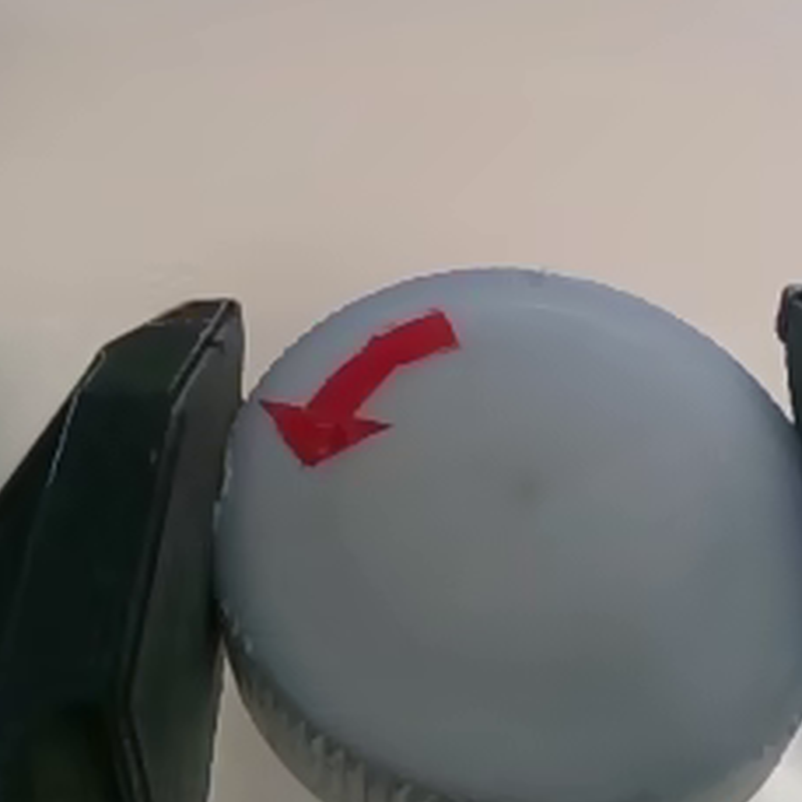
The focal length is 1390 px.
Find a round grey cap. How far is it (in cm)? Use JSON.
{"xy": [534, 600], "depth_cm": 10.1}
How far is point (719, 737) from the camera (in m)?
0.099
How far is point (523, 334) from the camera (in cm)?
11.8
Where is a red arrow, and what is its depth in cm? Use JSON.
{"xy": [358, 390], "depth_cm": 11.4}
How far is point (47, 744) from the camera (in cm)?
7.7
